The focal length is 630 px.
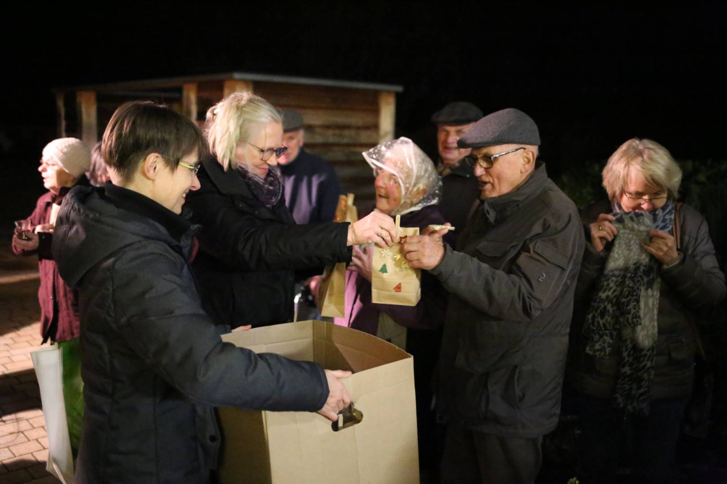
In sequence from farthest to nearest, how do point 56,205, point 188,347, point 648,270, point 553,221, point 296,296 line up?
point 296,296 > point 56,205 > point 648,270 > point 553,221 > point 188,347

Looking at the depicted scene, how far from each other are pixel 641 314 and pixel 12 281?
751 centimetres

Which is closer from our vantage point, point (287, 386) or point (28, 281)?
point (287, 386)

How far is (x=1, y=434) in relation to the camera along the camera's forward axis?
4051 millimetres

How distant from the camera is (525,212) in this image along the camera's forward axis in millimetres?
2596

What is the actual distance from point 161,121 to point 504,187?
1.47 metres

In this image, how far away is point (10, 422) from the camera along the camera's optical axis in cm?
423

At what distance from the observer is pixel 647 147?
309cm

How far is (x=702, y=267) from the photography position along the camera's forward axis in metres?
3.00

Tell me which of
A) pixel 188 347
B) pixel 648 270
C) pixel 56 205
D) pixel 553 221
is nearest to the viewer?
pixel 188 347

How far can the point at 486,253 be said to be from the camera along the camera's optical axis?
2.63m

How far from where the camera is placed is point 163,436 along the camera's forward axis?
1.85 meters

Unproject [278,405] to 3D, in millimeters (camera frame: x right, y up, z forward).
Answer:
(-232, -449, 1717)

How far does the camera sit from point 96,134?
842 cm

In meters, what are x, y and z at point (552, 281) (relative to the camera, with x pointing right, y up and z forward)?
(0.74, -0.15, 2.45)

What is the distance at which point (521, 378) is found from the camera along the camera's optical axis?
8.36 ft

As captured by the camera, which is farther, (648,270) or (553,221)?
(648,270)

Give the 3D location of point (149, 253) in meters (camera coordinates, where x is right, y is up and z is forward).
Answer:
(-0.58, -0.03, 1.69)

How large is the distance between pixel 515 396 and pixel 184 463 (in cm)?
131

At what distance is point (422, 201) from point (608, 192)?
0.97 meters

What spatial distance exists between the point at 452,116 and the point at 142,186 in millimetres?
3316

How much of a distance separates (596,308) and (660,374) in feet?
1.42
